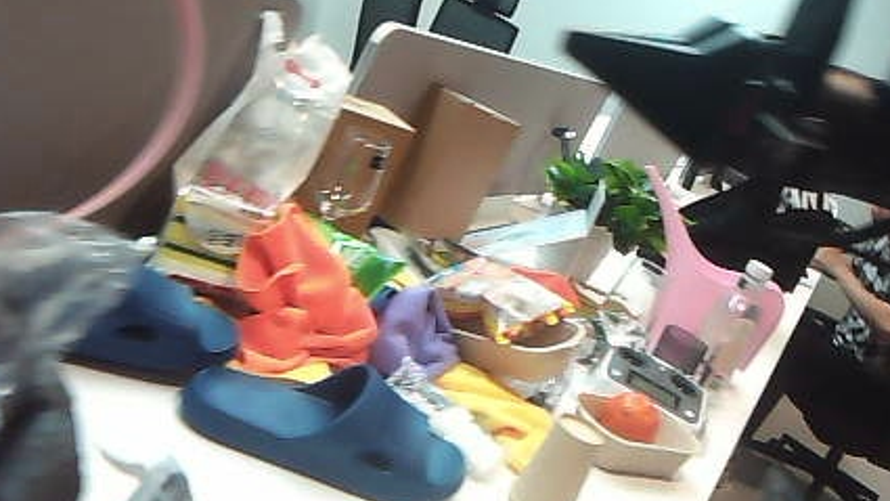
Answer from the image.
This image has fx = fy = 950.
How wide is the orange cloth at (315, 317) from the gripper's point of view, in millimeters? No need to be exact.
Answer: 122 millimeters
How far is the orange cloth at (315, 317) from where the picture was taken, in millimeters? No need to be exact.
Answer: 1033 millimeters
